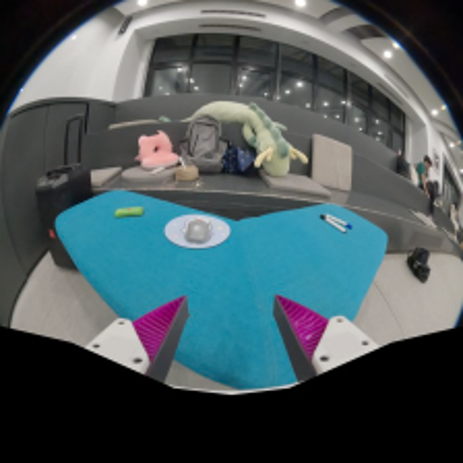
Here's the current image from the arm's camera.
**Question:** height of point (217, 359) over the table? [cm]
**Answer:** 0.0

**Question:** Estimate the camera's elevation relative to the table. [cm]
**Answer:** 27.6

